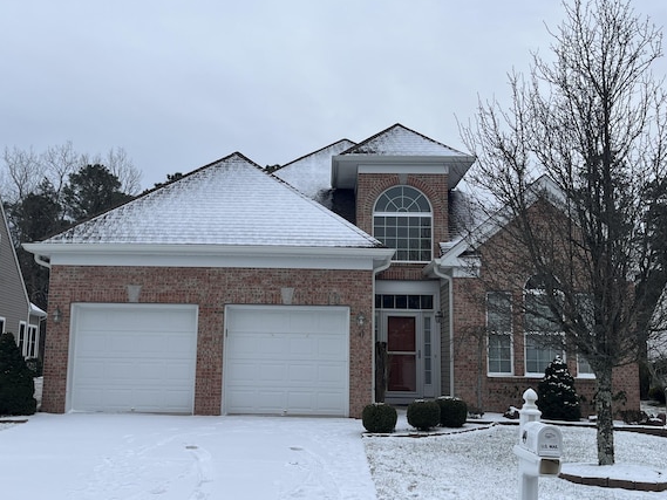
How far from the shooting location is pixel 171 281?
13560 mm

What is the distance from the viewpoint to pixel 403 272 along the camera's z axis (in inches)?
670

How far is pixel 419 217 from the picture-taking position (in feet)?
57.2

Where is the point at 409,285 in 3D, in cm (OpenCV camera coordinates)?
(199, 92, 1688)

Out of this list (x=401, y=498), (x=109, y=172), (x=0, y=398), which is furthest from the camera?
(x=109, y=172)

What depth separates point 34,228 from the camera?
35816 mm

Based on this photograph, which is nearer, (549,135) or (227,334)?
(549,135)

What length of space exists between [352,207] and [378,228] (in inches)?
73.4

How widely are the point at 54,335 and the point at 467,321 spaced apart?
8876 millimetres

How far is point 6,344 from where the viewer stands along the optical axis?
12703 mm

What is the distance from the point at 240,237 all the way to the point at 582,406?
8.43 metres

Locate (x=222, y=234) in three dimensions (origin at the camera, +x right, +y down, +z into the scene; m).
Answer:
(-2.38, -0.33, 13.79)

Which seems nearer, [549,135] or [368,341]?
[549,135]

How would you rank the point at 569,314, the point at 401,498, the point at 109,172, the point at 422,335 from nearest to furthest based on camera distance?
1. the point at 401,498
2. the point at 569,314
3. the point at 422,335
4. the point at 109,172

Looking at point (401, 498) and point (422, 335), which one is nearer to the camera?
point (401, 498)

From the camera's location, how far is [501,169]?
8.75 meters

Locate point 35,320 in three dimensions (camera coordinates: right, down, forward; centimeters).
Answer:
(-1467, 346, 3166)

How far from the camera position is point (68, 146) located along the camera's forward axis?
39.8 meters

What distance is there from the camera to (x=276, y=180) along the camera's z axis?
15671 mm

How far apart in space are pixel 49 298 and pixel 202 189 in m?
4.16

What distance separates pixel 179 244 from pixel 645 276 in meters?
8.81

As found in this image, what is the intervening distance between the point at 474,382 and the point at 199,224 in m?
7.01

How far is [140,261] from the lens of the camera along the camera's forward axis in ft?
44.6
